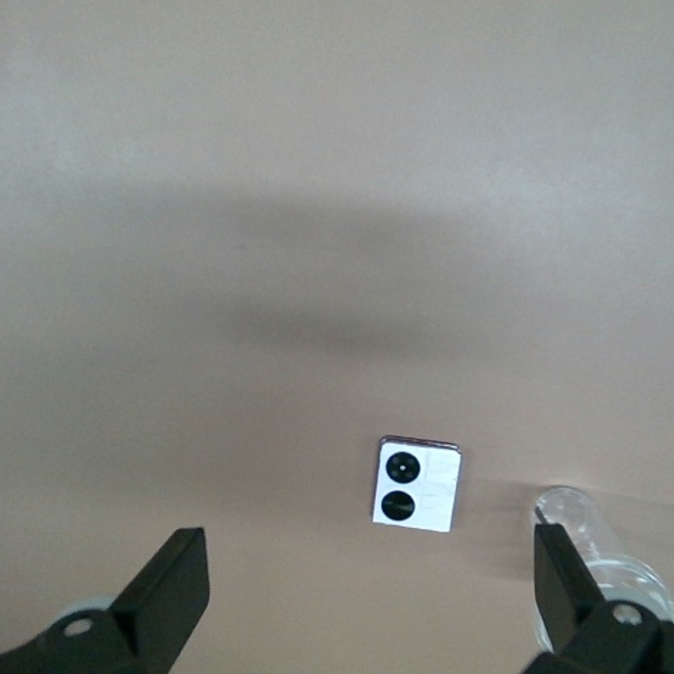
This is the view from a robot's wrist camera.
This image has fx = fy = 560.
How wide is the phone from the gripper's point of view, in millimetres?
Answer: I'd estimate 75 mm.
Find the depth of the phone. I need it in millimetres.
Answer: It's roughly 518 mm from the lens.
